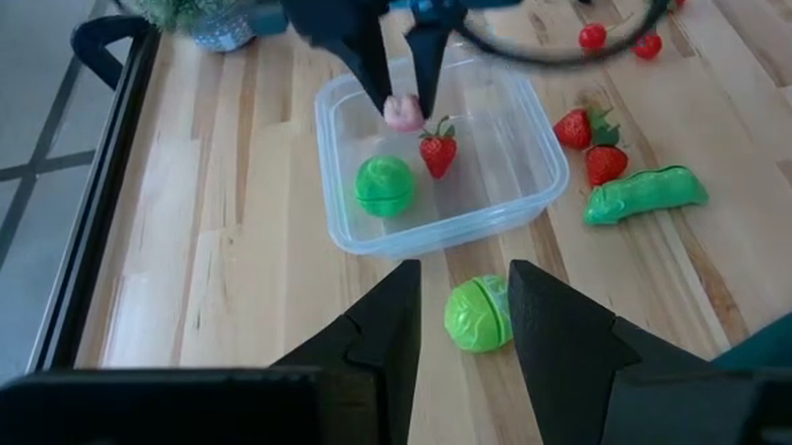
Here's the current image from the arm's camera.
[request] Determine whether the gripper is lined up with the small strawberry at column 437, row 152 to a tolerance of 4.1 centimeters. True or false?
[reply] True.
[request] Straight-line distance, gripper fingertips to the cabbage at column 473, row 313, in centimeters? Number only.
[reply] 19.0
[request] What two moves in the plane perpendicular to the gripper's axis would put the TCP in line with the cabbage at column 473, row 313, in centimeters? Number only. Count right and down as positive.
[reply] [1.6, 11.1]
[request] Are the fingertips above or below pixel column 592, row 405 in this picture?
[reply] Above.
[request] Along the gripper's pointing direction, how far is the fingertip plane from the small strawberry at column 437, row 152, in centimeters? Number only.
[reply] 26.1
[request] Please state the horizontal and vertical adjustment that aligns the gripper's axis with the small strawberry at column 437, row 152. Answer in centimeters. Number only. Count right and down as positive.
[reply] [-0.8, 2.6]
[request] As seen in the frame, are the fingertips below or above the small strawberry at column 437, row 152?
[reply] Below.
